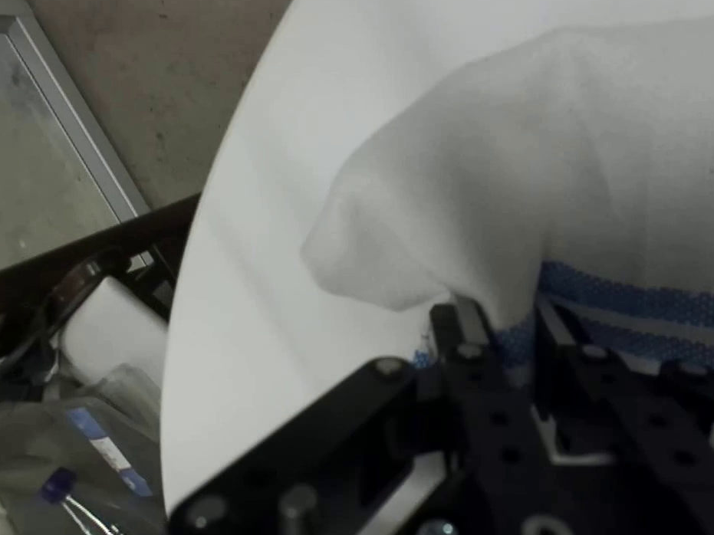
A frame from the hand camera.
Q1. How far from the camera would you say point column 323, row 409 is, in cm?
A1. 10.6 cm.

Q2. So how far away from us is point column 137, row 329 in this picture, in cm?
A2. 52.8 cm.

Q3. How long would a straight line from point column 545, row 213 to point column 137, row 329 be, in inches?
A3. 18.0 in.

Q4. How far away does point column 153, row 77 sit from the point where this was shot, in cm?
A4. 125.3 cm.

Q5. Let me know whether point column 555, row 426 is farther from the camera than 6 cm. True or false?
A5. True.

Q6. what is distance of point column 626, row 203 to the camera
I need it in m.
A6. 0.148 m.

